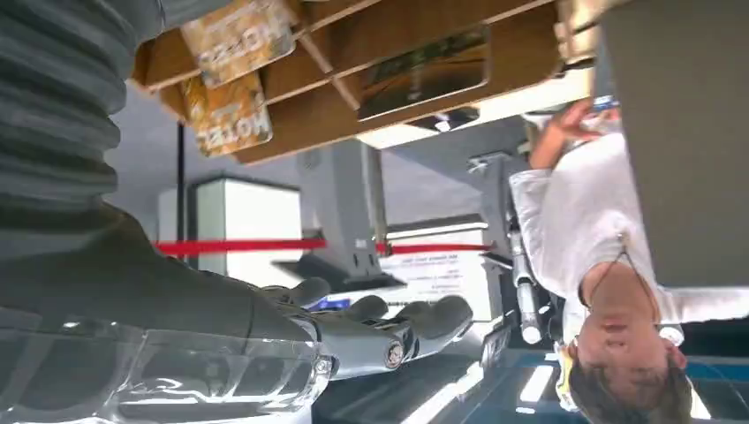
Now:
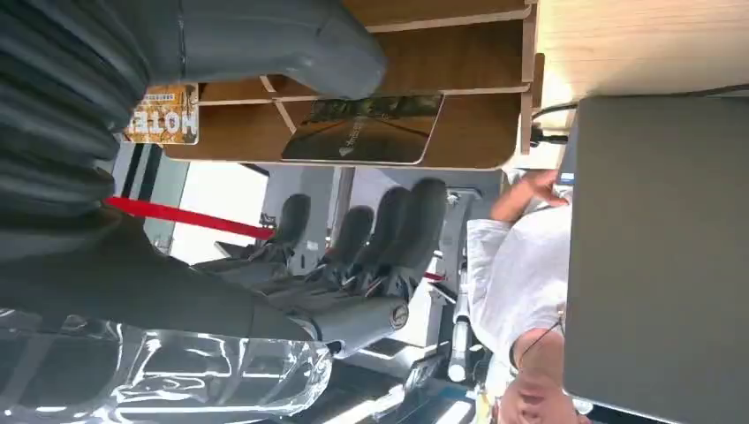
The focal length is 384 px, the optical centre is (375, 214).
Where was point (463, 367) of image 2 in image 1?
[536, 328]
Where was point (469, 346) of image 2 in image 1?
[537, 308]
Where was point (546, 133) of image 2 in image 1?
[571, 61]
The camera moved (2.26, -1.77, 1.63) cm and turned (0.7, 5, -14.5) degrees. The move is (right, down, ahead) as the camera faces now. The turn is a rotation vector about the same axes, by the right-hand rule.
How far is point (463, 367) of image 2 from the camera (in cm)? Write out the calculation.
Same point in image 1: (536, 328)
Lens distortion: small
Corrected for the turn = (536, 328) rotated by (-0.7, -5, 14.5) degrees = (466, 361)
Parallax in y = 361 - 367 = -6 px, too small to triangulate
Estimated depth: about 191.4 cm
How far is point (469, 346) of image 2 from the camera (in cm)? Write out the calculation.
Same point in image 1: (537, 308)
Lens distortion: small
Corrected for the turn = (537, 308) rotated by (-0.7, -5, 14.5) degrees = (472, 343)
Parallax in x = 472 - 469 = 3 px, too small to triangulate
Estimated depth: about 194.5 cm
